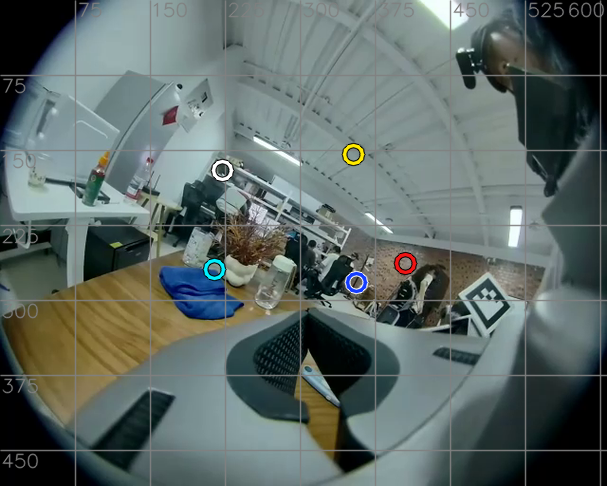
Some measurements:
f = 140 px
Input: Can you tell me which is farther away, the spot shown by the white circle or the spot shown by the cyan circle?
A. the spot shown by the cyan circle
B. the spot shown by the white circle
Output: B
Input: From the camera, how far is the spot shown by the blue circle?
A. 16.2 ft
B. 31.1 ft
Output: A
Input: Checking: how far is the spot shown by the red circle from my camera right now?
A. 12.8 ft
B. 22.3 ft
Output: A
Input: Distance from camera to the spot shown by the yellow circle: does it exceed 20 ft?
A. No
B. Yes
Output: A
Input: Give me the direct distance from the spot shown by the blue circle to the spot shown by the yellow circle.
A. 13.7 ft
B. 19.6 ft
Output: A
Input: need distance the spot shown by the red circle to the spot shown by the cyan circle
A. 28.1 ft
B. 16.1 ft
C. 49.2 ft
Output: B
